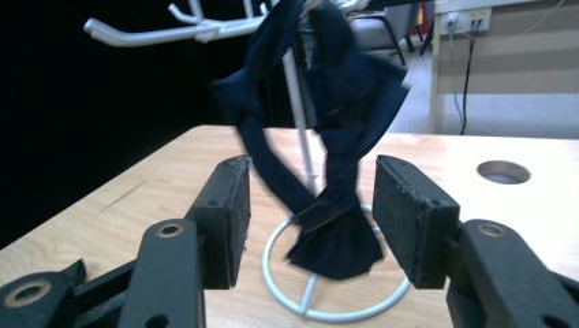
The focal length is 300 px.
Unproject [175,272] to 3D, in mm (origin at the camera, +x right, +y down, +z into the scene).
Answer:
(-21, 20, 54)

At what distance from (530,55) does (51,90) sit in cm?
168.4

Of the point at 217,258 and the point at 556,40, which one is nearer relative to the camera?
the point at 217,258

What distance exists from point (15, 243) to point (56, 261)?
0.345 feet

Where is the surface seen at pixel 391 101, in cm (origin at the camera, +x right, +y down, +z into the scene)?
(4.6, -2.8, 13.3)

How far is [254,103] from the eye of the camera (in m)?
0.12

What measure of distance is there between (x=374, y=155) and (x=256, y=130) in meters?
0.31

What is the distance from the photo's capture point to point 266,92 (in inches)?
55.18

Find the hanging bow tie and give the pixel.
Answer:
[328,205]

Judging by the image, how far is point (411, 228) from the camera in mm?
75

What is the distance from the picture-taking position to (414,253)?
0.07 m

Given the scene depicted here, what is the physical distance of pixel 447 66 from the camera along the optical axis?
126.1 cm

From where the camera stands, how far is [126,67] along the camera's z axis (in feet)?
3.70

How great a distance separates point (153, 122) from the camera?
1250 mm

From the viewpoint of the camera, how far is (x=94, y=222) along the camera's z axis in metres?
0.40

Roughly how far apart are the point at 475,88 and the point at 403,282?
4.305ft

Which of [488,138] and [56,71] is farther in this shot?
[56,71]

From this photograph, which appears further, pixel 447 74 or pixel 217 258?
pixel 447 74
